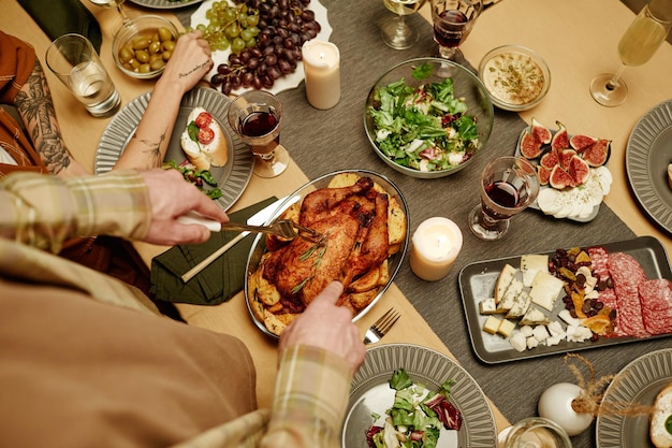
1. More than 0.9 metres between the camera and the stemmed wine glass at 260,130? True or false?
True.
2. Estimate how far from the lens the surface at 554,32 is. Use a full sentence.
Relative to the camera, the surface at 554,32 sits at a depth of 1.34 metres.
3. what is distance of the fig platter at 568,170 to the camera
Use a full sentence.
The camera is separated from the fig platter at 568,170 by 1.22 metres.
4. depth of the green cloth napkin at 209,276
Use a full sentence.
The estimated depth of the green cloth napkin at 209,276 from the camera is 1.19 metres.
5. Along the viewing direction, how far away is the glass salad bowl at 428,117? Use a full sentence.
The scene depth at the glass salad bowl at 428,117 is 1.27 metres.
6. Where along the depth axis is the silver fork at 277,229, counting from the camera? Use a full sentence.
From the look of it, the silver fork at 277,229 is 1.12 metres from the camera.
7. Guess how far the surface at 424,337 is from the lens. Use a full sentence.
From the viewpoint of this photo, the surface at 424,337 is 1.17 metres away.
